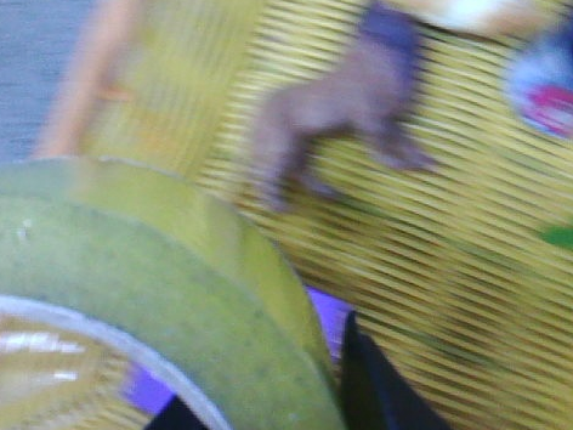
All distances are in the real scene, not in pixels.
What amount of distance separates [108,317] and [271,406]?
0.97 inches

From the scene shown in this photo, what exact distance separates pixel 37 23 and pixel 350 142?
0.16m

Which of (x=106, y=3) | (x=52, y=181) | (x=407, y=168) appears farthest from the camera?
(x=407, y=168)

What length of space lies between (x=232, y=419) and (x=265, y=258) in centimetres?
3.4

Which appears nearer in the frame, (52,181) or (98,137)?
(52,181)

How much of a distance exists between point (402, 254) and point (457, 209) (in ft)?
0.11

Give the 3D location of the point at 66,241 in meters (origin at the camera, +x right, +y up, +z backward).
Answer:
(-0.027, -0.003, -0.073)

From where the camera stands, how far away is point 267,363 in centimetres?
8.0

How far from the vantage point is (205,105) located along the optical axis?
0.27 metres

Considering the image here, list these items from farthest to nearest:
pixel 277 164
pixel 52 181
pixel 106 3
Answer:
pixel 277 164
pixel 106 3
pixel 52 181

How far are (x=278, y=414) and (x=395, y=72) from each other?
0.667 feet

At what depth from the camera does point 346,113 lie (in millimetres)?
257

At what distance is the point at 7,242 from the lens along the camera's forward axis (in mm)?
72

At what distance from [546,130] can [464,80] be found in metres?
0.04

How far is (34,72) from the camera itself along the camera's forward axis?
29.1 cm

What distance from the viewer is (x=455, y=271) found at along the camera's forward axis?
279mm

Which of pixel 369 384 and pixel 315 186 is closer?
pixel 369 384

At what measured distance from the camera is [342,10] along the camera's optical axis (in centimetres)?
28.8

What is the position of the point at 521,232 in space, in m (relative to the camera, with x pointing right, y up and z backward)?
(0.111, -0.008, -0.284)

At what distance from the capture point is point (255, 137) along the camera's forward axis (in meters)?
0.26

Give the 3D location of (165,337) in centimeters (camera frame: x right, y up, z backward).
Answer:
(-1.5, -1.5, -7.5)

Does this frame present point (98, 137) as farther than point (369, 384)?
Yes

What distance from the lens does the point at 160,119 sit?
254mm
